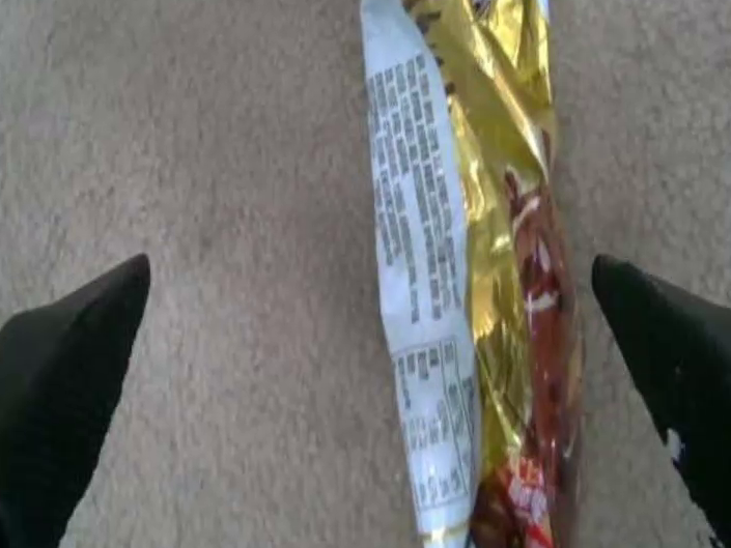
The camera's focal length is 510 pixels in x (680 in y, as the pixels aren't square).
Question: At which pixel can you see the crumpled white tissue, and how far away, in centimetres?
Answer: Not in view

Question: Tell me the distance from the camera to the yellow snack wrapper. [centimetres]
Answer: 13.8 cm

